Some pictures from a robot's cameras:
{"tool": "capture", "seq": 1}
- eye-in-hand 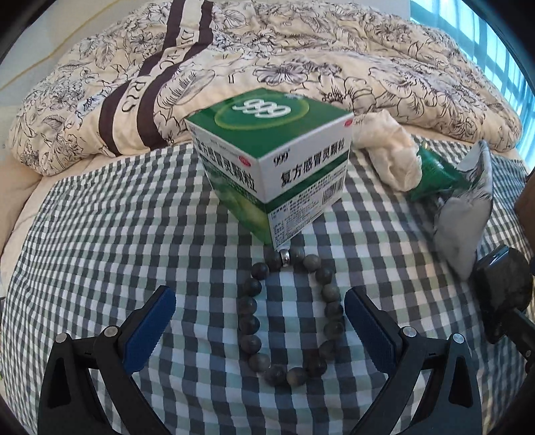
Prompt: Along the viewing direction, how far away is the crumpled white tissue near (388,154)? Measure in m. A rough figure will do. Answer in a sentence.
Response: In camera coordinates, the crumpled white tissue near (388,154) has a depth of 0.15 m.

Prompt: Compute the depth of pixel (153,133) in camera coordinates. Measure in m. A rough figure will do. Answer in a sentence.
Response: The z-distance from the camera to pixel (153,133) is 0.24 m.

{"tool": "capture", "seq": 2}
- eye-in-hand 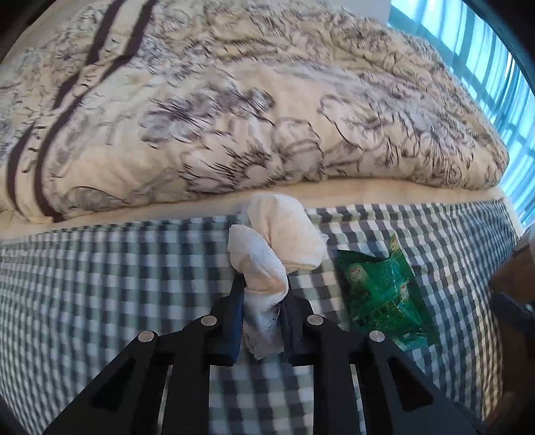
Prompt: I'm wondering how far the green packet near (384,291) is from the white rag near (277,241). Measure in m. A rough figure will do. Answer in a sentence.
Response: The estimated distance from the green packet near (384,291) to the white rag near (277,241) is 0.08 m.

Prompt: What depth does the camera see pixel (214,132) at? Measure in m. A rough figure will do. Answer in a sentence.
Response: Looking through the camera, pixel (214,132) is about 0.14 m away.

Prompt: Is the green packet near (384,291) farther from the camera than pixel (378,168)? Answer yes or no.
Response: No

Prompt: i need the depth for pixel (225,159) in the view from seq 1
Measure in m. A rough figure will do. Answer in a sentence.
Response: From where the picture was taken, pixel (225,159) in the view from seq 1 is about 0.11 m away.

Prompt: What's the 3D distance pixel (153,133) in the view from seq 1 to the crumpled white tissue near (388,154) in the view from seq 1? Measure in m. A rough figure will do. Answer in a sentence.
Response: Measured point to point, pixel (153,133) in the view from seq 1 and the crumpled white tissue near (388,154) in the view from seq 1 are 0.29 m apart.

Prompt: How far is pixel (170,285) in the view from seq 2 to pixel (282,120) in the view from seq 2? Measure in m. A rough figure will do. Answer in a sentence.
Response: Going straight from pixel (170,285) in the view from seq 2 to pixel (282,120) in the view from seq 2 covers 0.15 m.

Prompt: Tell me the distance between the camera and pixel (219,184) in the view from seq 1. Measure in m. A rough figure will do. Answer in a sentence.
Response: Judging by eye, pixel (219,184) in the view from seq 1 is 0.15 m from the camera.

